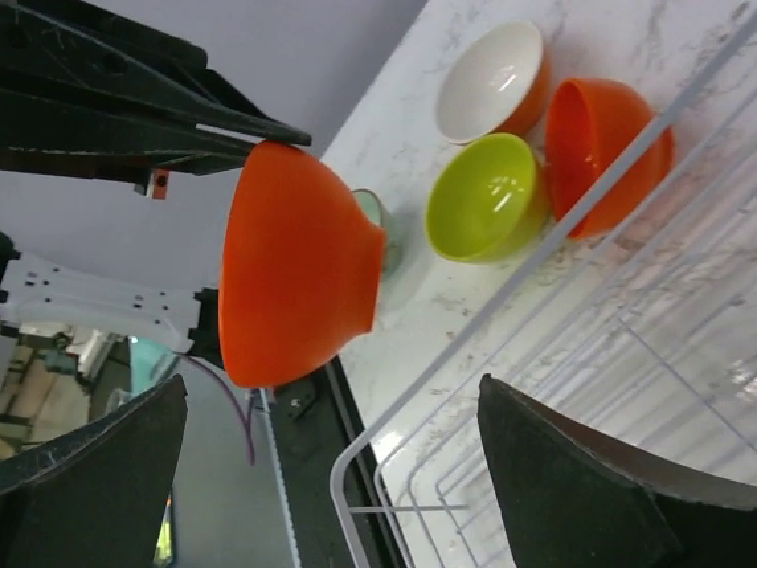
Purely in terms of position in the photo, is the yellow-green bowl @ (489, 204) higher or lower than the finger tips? higher
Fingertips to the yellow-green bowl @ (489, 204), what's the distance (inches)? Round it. 14 inches
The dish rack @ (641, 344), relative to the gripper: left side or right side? right
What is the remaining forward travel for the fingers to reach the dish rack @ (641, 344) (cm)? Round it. 13 centimetres
